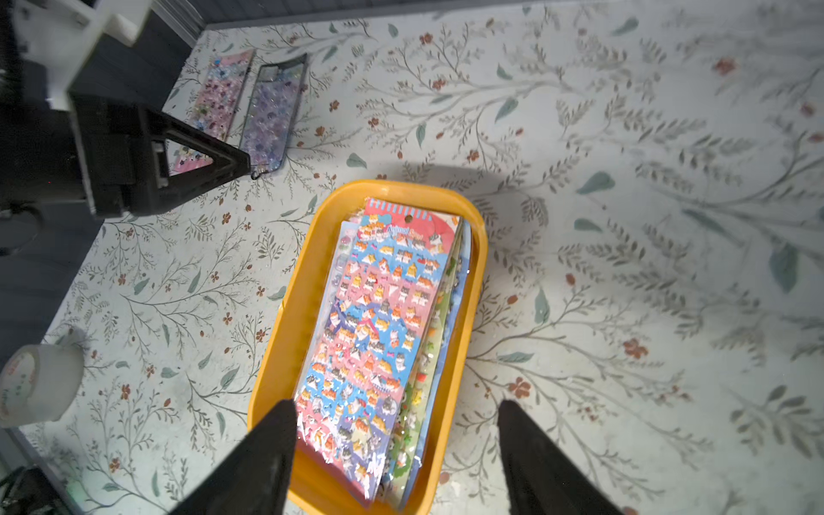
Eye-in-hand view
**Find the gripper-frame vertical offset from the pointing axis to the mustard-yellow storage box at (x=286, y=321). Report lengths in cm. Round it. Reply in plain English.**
The up/down offset of the mustard-yellow storage box at (x=286, y=321) from the tool axis, in the end effector's frame, is 8 centimeters down.

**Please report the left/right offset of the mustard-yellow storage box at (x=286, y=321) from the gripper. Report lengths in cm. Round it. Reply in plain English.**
The arm's lateral step to align the jaws with the mustard-yellow storage box at (x=286, y=321) is 10 centimeters to the left.

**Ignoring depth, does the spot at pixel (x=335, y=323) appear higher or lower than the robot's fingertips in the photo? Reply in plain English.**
The spot at pixel (x=335, y=323) is higher in the photo.

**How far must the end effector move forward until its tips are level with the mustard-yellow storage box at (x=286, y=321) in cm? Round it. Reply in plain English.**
The along-axis distance from the fingertips to the mustard-yellow storage box at (x=286, y=321) works out to 14 centimeters.

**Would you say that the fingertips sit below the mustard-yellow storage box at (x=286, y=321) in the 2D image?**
Yes.

